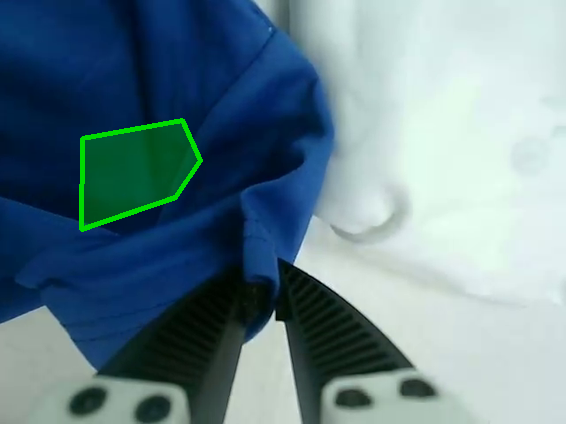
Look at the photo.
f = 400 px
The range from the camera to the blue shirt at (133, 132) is 13.5cm.
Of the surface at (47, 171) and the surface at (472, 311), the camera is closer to the surface at (47, 171).
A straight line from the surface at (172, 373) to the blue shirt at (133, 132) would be 8.4cm long.
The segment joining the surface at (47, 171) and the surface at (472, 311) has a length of 17.3cm.
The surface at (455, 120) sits 12.1cm from the camera.
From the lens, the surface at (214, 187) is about 13.6cm away.
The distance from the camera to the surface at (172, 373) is 8.5cm.
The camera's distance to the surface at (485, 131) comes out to 12.4cm.
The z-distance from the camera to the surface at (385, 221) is 12.1cm.
